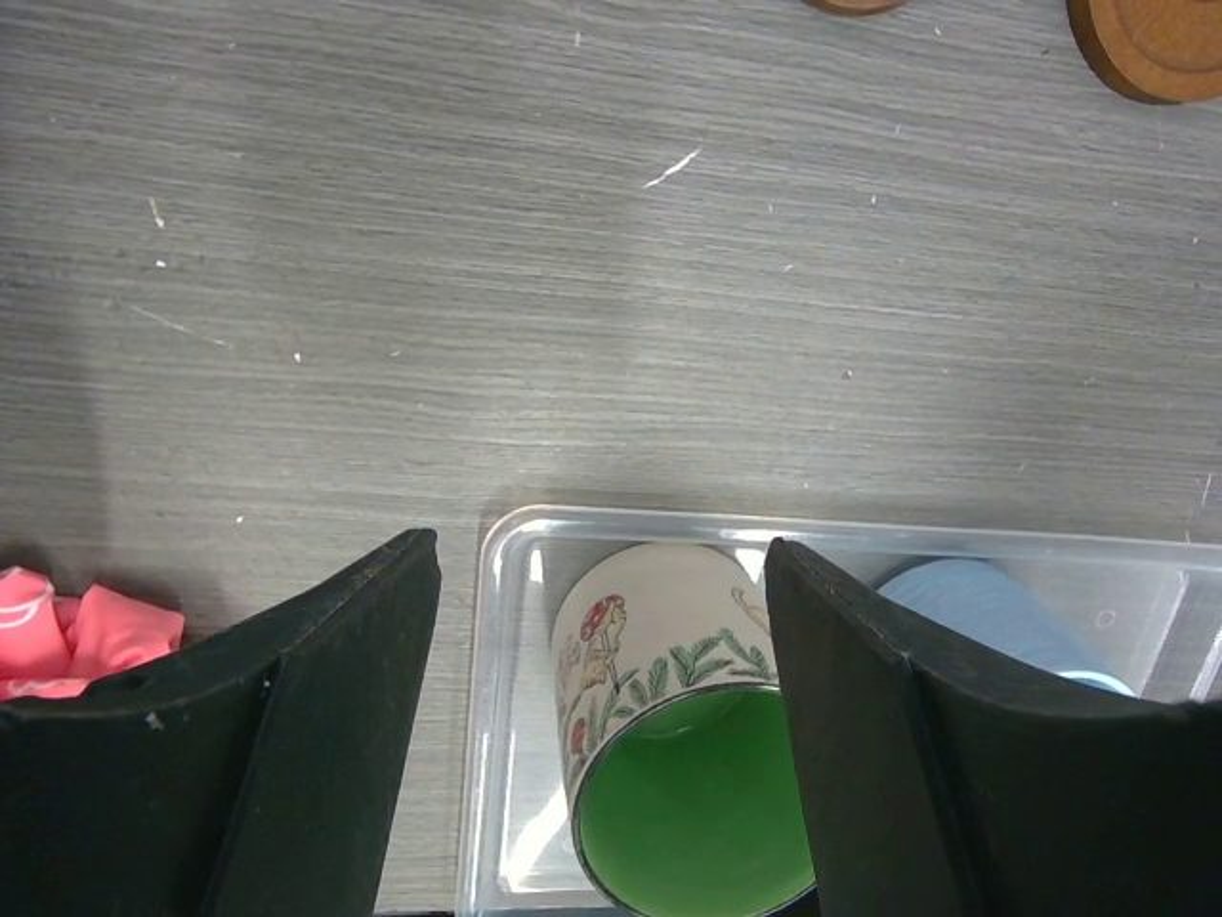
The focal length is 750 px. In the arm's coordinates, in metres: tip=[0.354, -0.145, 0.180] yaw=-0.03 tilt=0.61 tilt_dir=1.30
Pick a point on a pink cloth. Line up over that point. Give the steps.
Pink cloth: pixel (62, 644)
Going straight down, the gripper lands at: (539, 388)
Offset right in the image ~ -0.187 m
Offset up in the image ~ -0.093 m
Image right, in the arm's axes = (cos(yaw), sin(yaw)) = (cos(-0.03), sin(-0.03)) = (1.000, -0.030)
Image up, in the arm's axes = (-sin(yaw), cos(yaw)) = (0.030, 1.000)
Move = offset right * image right + offset up * image up = -0.187 * (1.000, -0.030) + (-0.093) * (0.030, 1.000) = (-0.190, -0.087) m
Target = tip + move = (0.354, -0.145) + (-0.190, -0.087) = (0.164, -0.232) m
Distance to move = sqrt((-0.190)**2 + (-0.087)**2) = 0.209 m
Lined up to begin with (within 0.02 m)? 0.209 >= 0.02, so no
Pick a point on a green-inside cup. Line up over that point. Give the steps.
Green-inside cup: pixel (690, 830)
Going straight down, the gripper lands at: (539, 388)
Offset right in the image ~ 0.050 m
Offset up in the image ~ -0.161 m
Image right, in the arm's axes = (cos(yaw), sin(yaw)) = (cos(-0.03), sin(-0.03)) = (1.000, -0.030)
Image up, in the arm's axes = (-sin(yaw), cos(yaw)) = (0.030, 1.000)
Move = offset right * image right + offset up * image up = 0.050 * (1.000, -0.030) + (-0.161) * (0.030, 1.000) = (0.045, -0.163) m
Target = tip + move = (0.354, -0.145) + (0.045, -0.163) = (0.399, -0.308) m
Distance to move = sqrt(0.045**2 + (-0.163)**2) = 0.169 m
Lined up to begin with (within 0.02 m)? 0.169 >= 0.02, so no
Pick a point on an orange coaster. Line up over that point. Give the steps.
Orange coaster: pixel (1156, 48)
Going straight down, the gripper lands at: (539, 388)
Offset right in the image ~ 0.236 m
Offset up in the image ~ 0.132 m
Image right, in the arm's axes = (cos(yaw), sin(yaw)) = (cos(-0.03), sin(-0.03)) = (1.000, -0.030)
Image up, in the arm's axes = (-sin(yaw), cos(yaw)) = (0.030, 1.000)
Move = offset right * image right + offset up * image up = 0.236 * (1.000, -0.030) + 0.132 * (0.030, 1.000) = (0.240, 0.125) m
Target = tip + move = (0.354, -0.145) + (0.240, 0.125) = (0.594, -0.020) m
Distance to move = sqrt(0.240**2 + 0.125**2) = 0.271 m
Lined up to begin with (within 0.02 m)? 0.271 >= 0.02, so no
